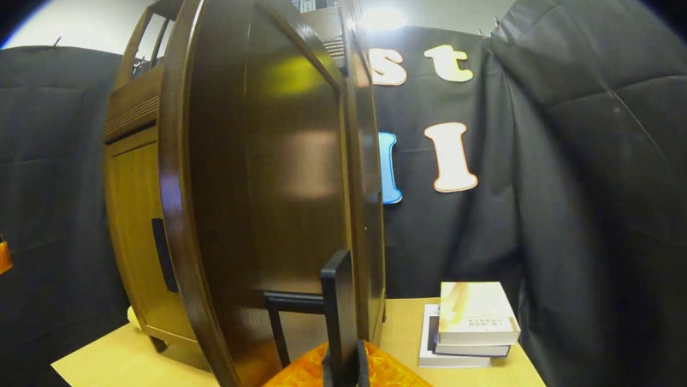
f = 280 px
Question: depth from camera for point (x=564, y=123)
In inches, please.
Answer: about 24.4 inches

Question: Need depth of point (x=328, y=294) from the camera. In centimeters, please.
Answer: about 10.3 centimeters

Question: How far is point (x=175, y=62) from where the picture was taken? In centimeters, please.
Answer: about 8.6 centimeters

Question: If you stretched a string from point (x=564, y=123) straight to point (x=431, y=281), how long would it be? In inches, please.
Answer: about 32.4 inches

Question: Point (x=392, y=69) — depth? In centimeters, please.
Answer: about 107.4 centimeters

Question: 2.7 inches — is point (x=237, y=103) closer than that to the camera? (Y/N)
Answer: N

